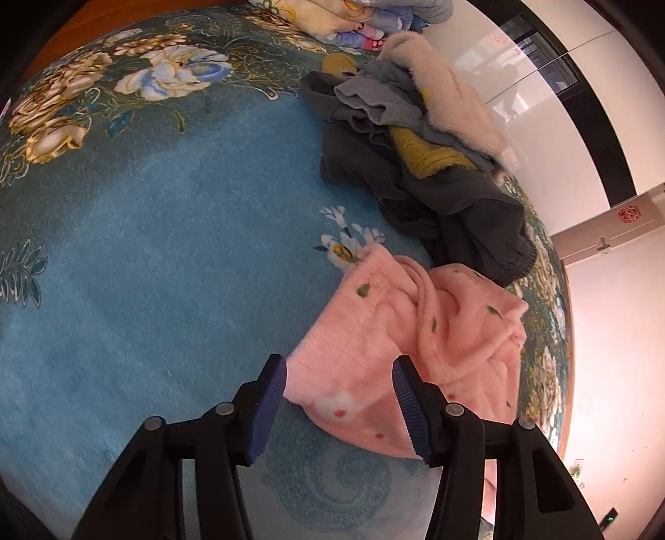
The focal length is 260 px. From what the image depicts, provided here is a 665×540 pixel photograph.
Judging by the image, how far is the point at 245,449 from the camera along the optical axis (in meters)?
0.060

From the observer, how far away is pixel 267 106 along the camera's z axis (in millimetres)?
284

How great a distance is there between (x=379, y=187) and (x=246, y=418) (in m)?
0.267

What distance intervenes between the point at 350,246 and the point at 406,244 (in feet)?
0.311

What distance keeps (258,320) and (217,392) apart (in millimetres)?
71

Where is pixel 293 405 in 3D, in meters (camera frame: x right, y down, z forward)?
(-0.037, 0.098, 0.204)

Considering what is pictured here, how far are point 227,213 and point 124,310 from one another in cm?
13.1

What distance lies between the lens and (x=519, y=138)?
1.021 metres

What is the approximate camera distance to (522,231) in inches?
10.96

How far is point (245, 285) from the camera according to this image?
21.4 centimetres

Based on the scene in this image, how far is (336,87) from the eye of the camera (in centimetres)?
24.2

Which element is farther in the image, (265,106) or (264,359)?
(265,106)

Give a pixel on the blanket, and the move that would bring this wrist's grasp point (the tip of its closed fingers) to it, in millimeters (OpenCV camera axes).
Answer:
(166, 249), offset (-145, -71, 51)

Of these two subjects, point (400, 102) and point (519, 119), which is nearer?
point (400, 102)

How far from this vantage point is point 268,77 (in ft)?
0.996

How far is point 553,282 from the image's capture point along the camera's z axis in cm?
84.7

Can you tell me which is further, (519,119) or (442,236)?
(519,119)

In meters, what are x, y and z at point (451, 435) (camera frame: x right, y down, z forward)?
(0.036, 0.044, 0.064)

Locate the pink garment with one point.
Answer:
[410,349]
